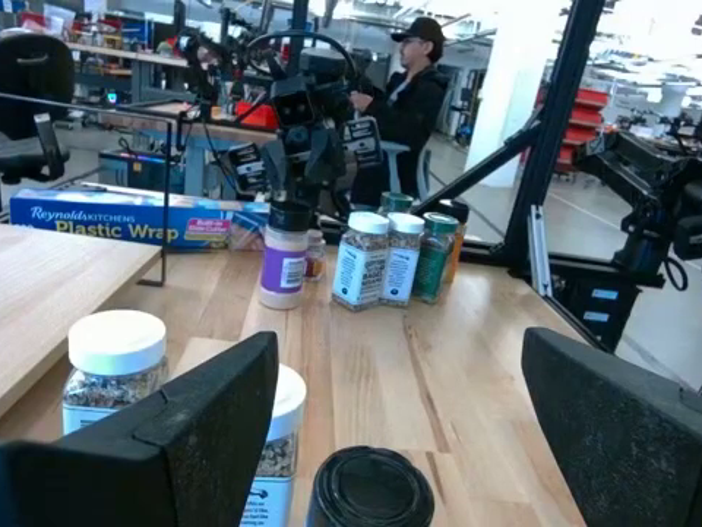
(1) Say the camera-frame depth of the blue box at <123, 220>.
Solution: 59.1 cm
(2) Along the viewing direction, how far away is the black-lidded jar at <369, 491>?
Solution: 18.8 cm
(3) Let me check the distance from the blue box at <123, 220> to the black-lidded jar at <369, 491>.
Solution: 51.9 cm
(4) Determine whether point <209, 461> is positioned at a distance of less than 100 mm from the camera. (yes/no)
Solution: Yes
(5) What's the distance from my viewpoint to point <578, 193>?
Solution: 325.3 cm
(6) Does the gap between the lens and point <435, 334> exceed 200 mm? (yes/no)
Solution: Yes
